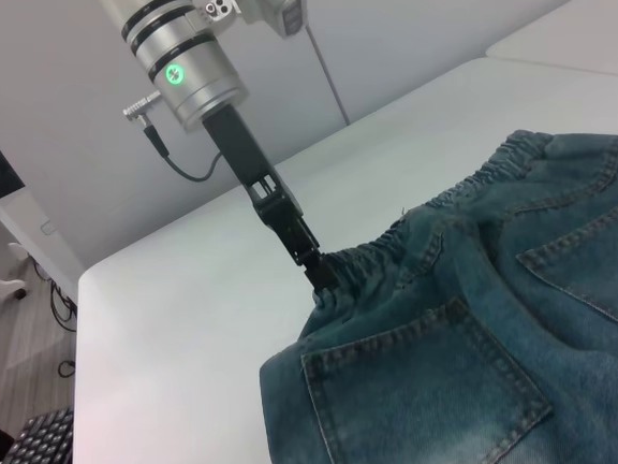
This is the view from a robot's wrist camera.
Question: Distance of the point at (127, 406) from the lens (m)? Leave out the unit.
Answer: 0.499

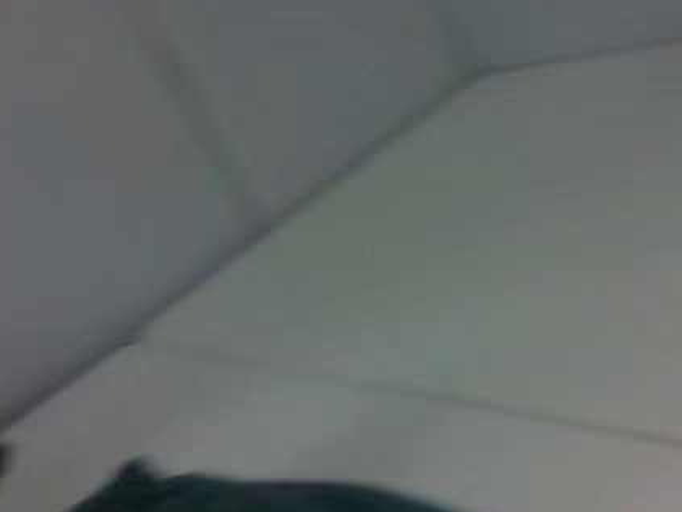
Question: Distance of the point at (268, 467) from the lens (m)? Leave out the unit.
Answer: 0.548

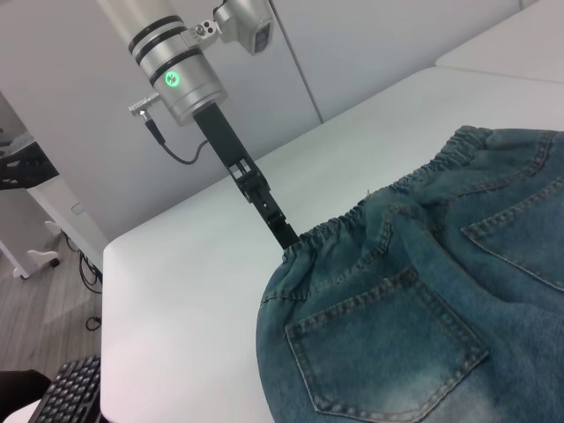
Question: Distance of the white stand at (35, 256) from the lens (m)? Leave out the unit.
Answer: 2.832

